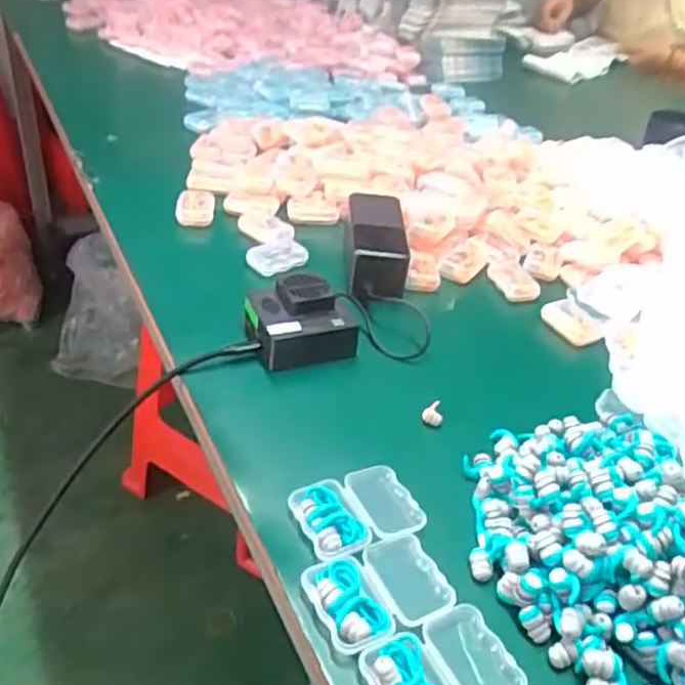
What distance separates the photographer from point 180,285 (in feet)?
2.222

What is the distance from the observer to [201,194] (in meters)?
0.766

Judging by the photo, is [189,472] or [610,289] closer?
[610,289]

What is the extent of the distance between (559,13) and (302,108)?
796 millimetres

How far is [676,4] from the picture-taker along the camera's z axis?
137.8 centimetres

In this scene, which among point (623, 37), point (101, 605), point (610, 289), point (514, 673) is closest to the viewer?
point (514, 673)

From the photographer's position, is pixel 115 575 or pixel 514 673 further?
pixel 115 575

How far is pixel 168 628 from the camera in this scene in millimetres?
1160

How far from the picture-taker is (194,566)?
1251 millimetres

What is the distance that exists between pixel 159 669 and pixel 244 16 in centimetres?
109.4

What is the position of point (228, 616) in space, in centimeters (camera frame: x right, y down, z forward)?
(-18.7, 45.2, 117.0)

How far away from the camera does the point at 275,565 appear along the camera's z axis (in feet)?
1.355

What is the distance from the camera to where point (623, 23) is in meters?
1.459

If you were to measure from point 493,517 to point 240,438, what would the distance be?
0.183 metres

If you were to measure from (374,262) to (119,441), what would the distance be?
90.4cm

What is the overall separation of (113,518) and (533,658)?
1.090 metres

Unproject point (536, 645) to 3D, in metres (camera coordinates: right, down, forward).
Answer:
(0.108, 0.170, 0.393)

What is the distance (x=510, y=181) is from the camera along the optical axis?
0.824 metres

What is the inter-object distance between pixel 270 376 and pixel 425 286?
0.651 feet

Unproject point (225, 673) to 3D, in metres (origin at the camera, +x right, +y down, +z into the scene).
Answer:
(-0.179, 0.509, 1.095)

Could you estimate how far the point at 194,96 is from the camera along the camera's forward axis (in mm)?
1020

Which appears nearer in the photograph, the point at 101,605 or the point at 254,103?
the point at 254,103

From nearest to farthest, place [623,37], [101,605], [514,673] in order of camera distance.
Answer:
[514,673], [101,605], [623,37]
